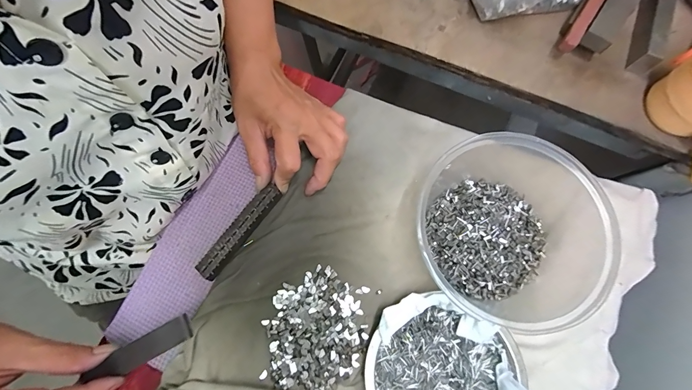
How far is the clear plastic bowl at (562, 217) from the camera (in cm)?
25.1
